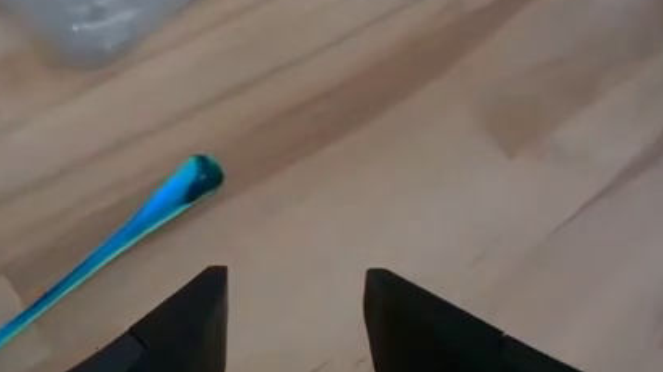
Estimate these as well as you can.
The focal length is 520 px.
Input: Robot, is the iridescent spoon at (x=60, y=290) under 12 inches from your finger tips? (yes/no)
Output: Yes
